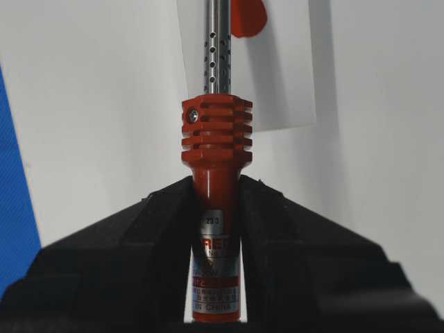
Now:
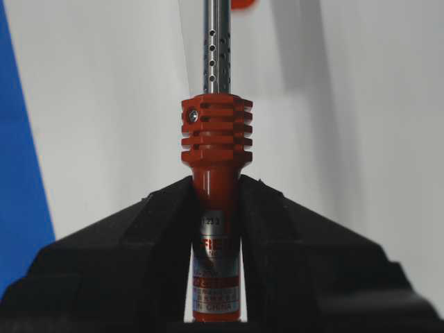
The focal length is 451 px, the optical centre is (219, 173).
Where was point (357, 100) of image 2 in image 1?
[370, 132]
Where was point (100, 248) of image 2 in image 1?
on the gripper
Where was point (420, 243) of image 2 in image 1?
[434, 280]
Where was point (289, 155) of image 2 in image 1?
[297, 189]
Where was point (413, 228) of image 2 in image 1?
[427, 265]
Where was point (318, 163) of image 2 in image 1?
[327, 197]
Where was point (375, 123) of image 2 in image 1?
[389, 156]
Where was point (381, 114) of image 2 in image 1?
[396, 147]
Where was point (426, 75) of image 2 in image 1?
out of view
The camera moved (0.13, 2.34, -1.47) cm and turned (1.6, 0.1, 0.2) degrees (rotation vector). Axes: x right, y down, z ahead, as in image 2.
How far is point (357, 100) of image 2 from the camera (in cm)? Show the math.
In image 1: (370, 132)
Lens distortion: small
Corrected for the turn = (370, 132) rotated by (-1.6, -0.1, -0.2) degrees = (369, 144)
Disparity in y = 144 − 100 = 44 px
Pixels from centre = 144 − 173 = -29 px
Depth = (focal length × move down − pixels from centre × move ahead) ÷ disparity = (451 × 2.34 − (-29) × (-1.47)) ÷ 44 = (1055.34 − 42.63) ÷ 44 = 1012.71 ÷ 44 = 23.0 cm
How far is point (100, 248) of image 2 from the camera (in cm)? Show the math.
In image 1: it moves with the camera, so can't triangulate
Depth by eye ≈ 8.0 cm
